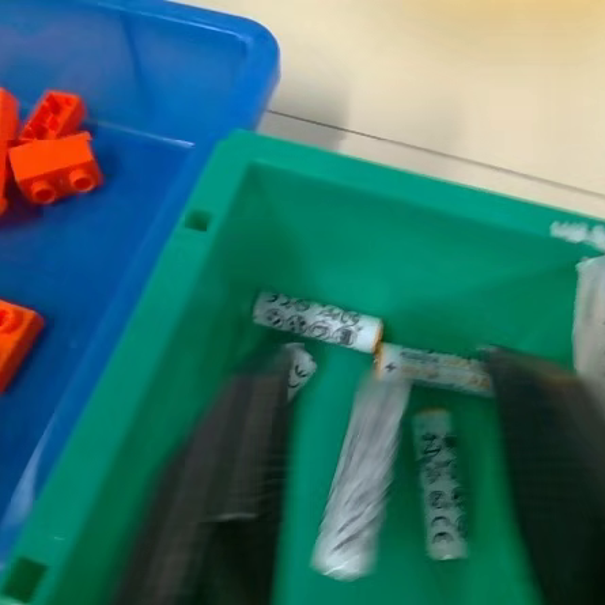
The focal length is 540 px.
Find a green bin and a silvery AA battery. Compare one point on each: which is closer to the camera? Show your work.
Green bin: at (401, 272), depth ≈ 16.5 cm
Silvery AA battery: at (305, 318), depth ≈ 18.7 cm
Compare the depths: 16.5 < 18.7
Closer: green bin
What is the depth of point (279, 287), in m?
0.19
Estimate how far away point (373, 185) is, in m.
0.14
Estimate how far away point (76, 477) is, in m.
0.10
